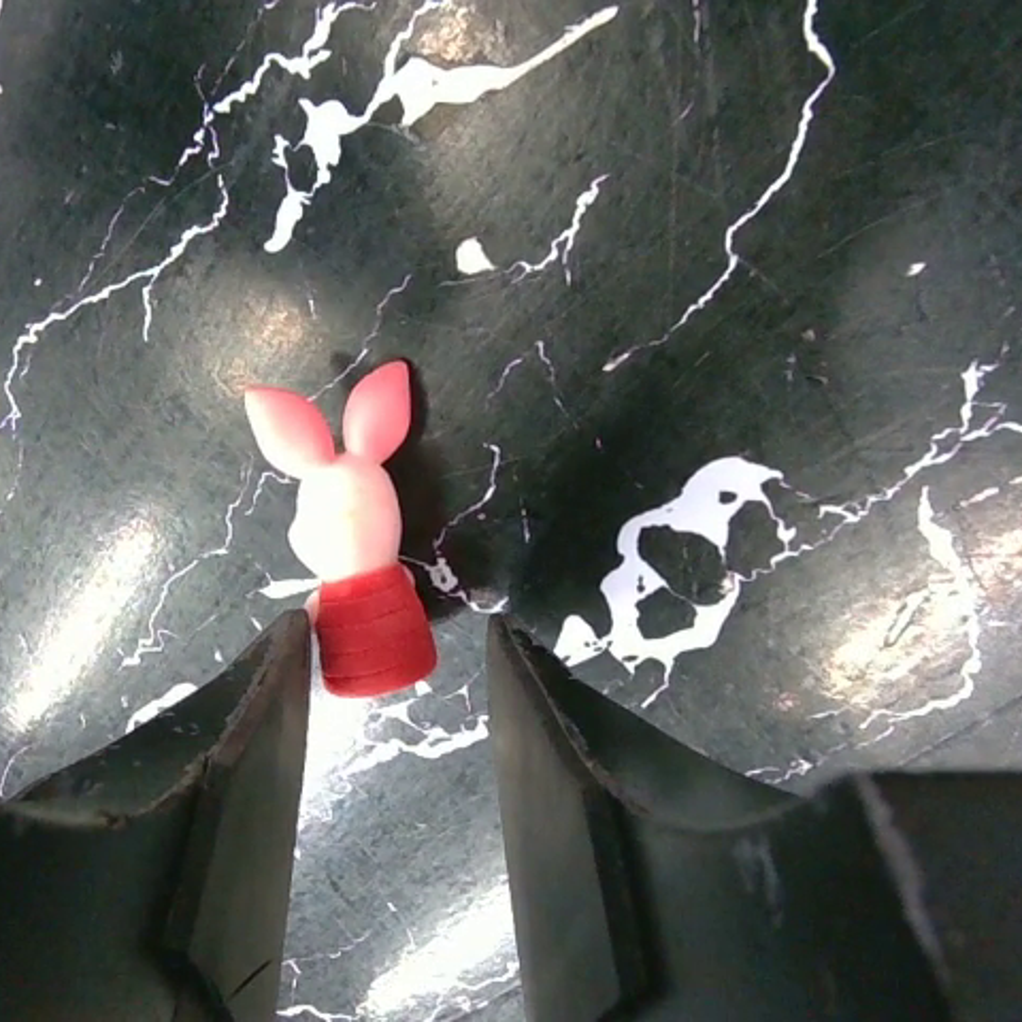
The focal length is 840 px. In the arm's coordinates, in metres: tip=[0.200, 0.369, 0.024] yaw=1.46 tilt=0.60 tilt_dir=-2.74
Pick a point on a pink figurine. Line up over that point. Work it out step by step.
Pink figurine: pixel (377, 644)
Spot straight below the gripper: (396, 628)
Error right in the image ≈ 0.000 m
Error up in the image ≈ 0.001 m
Image right, in the arm's axes = (cos(yaw), sin(yaw)) = (cos(1.46), sin(1.46)) = (0.111, 0.994)
Image up, in the arm's axes = (-sin(yaw), cos(yaw)) = (-0.994, 0.111)
Move = error right × image right + error up × image up = 0.000 × (0.111, 0.994) + 0.001 × (-0.994, 0.111) = (-0.001, 0.000) m
Target = tip + move = (0.200, 0.369) + (-0.001, 0.000) = (0.199, 0.369) m
Length of the move = √((-0.001)² + 0.000²) = 0.001 m
Lined up before moving (within 0.02 m)? 0.001 < 0.02, so yes
